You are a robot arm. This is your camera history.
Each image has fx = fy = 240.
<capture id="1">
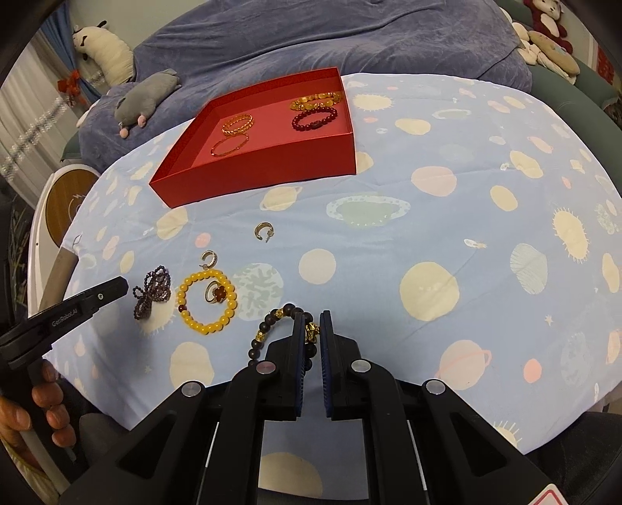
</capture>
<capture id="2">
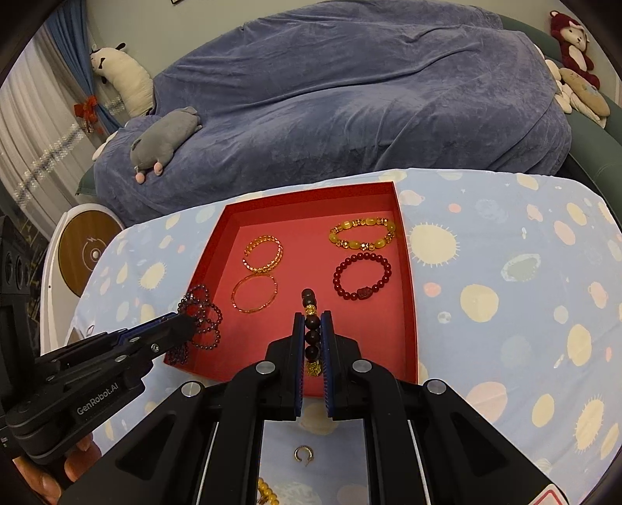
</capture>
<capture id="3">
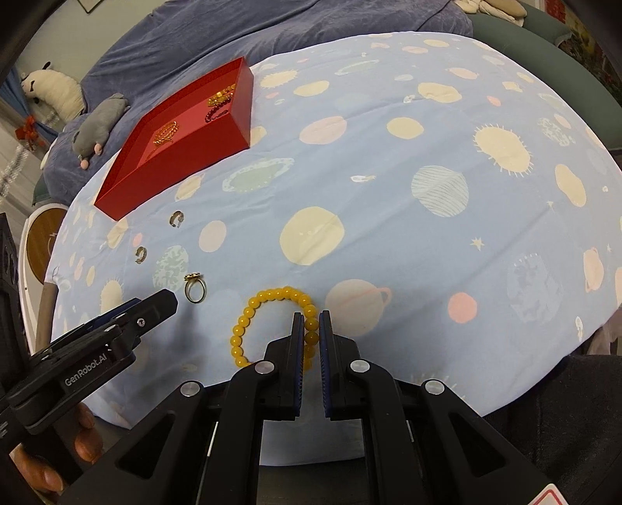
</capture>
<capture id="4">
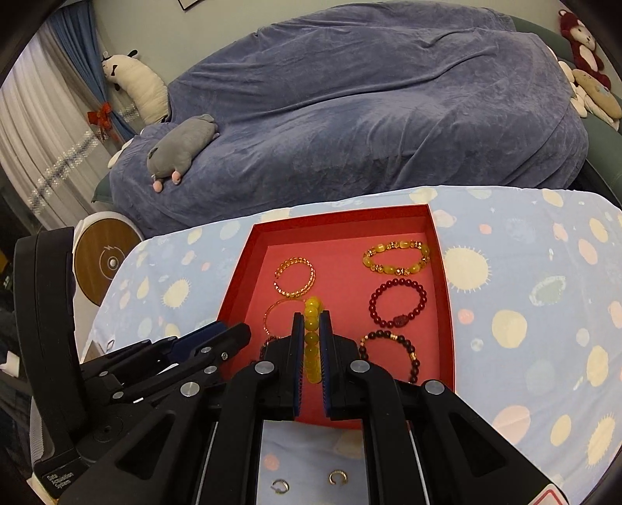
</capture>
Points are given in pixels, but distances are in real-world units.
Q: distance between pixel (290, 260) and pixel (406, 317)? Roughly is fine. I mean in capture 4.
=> About 175 millimetres, straight-line.
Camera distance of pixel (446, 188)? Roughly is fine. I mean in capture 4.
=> That's 332 millimetres.
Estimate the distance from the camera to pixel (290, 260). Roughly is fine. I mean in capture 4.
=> About 336 millimetres from the camera.
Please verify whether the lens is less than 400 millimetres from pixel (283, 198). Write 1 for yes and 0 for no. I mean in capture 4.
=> 0
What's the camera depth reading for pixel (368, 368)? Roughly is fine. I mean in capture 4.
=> It's about 75 millimetres away.
